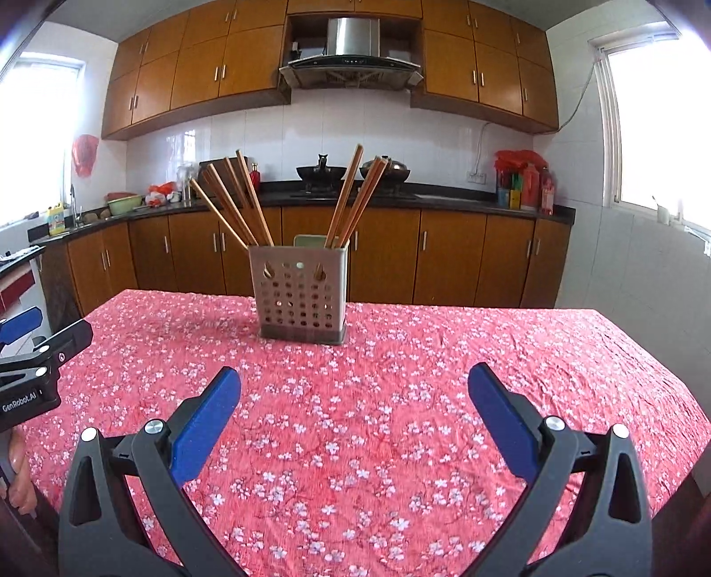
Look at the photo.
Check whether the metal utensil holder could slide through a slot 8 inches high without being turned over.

Yes.

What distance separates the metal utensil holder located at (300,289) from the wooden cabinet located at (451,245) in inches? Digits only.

53.2

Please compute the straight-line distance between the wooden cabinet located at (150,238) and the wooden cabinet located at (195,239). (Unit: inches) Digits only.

15.2

